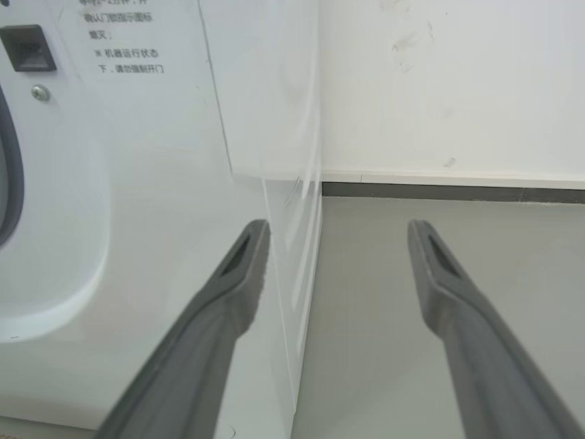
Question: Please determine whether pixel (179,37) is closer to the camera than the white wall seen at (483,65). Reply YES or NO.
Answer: YES

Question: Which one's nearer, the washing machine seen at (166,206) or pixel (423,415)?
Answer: The washing machine seen at (166,206)

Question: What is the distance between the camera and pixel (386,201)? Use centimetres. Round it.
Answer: 87 centimetres

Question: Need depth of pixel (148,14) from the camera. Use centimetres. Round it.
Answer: 14 centimetres

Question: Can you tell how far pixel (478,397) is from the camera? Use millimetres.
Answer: 62 millimetres

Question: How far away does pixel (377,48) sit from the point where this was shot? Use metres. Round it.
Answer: 0.68 metres

